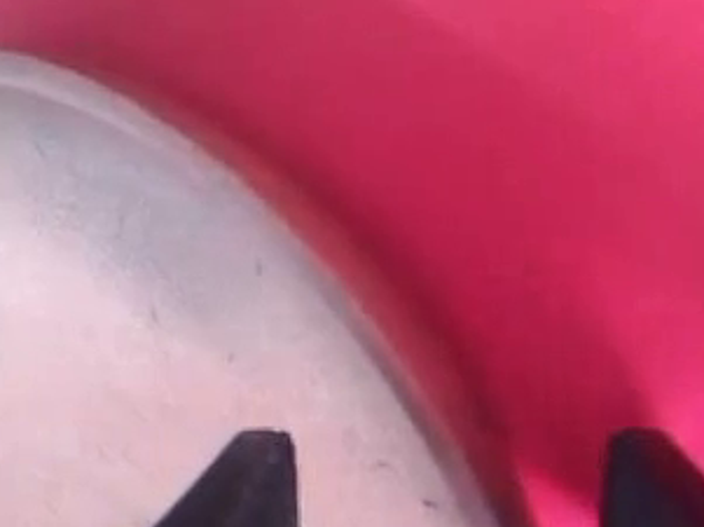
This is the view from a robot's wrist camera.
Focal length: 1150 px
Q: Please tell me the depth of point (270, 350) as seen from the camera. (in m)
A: 0.142
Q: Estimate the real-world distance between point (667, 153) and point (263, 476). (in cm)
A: 4.7
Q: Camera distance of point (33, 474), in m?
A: 0.189
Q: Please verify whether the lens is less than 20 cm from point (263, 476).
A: yes
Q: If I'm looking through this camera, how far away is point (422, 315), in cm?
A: 13.2
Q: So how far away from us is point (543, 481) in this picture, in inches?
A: 5.2
